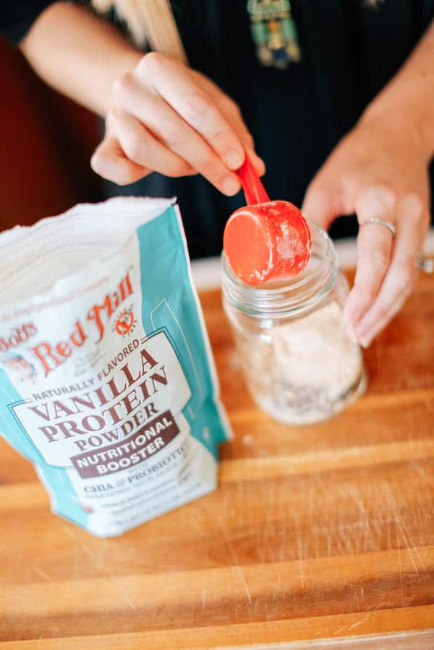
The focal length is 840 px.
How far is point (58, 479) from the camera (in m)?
0.49
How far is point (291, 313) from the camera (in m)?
0.49
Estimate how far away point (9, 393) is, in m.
0.45
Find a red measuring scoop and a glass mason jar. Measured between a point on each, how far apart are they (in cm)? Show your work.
Red measuring scoop: at (265, 235), depth: about 45.4 cm
Glass mason jar: at (296, 338), depth: about 51.8 cm
Difference in the image plane: about 6.2 cm
Depth difference = 51.8 - 45.4 = 6.4 cm
Straight-line distance = sqrt(difference in the image plane^2 + depth difference^2) = sqrt(6.2^2 + 6.4^2) = 8.9 cm
